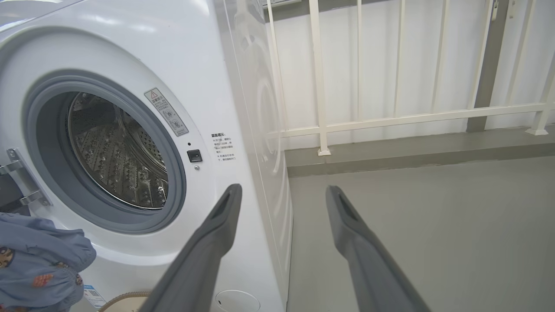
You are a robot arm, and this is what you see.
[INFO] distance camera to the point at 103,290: 21in
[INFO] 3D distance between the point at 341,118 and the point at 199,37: 38in
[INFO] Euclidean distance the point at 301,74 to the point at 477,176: 36in
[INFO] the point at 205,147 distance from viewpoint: 14in
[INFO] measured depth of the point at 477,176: 36in
